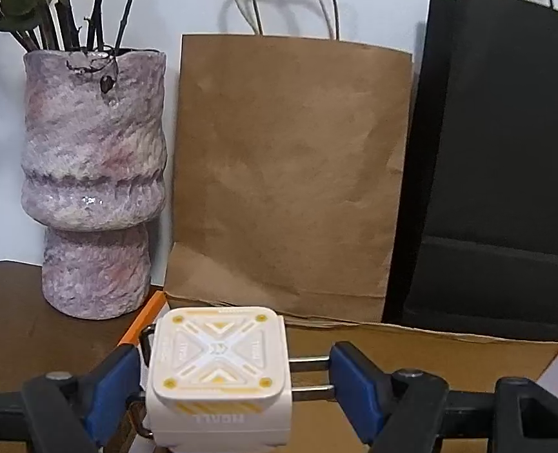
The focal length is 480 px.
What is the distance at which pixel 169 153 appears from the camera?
1.476 ft

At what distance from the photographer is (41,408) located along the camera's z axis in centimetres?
7.9

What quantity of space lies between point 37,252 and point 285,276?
1.010 ft

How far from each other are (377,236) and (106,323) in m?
0.256

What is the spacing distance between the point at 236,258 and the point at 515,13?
31.9 cm

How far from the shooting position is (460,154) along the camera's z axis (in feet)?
1.140

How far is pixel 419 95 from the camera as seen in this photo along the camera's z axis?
39.8 centimetres

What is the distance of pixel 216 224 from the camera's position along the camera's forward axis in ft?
1.428

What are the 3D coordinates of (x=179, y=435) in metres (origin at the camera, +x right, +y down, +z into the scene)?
(-0.027, 0.059, 0.124)

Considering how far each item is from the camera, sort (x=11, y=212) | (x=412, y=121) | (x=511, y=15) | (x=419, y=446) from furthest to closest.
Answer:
(x=11, y=212) > (x=412, y=121) > (x=511, y=15) > (x=419, y=446)

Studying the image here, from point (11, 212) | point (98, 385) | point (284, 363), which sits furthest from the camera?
point (11, 212)

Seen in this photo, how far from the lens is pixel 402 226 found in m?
0.417

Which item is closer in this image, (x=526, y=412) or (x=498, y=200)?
(x=526, y=412)

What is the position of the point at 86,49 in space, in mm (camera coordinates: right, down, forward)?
(-144, -136, 330)

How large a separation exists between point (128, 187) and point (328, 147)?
169 mm

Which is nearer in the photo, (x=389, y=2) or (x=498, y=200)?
(x=498, y=200)

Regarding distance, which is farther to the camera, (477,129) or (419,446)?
(477,129)

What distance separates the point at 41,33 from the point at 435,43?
32.5 cm

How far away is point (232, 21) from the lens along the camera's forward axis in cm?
43.1

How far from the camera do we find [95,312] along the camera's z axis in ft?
1.357

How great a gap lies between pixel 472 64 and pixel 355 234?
17.4 cm

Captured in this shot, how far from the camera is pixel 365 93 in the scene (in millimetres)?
389

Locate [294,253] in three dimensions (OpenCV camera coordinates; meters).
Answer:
(0.014, 0.023, 0.420)
